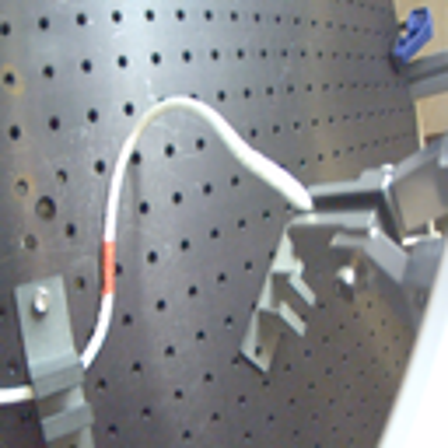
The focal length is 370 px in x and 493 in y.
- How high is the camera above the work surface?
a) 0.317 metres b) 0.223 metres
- b
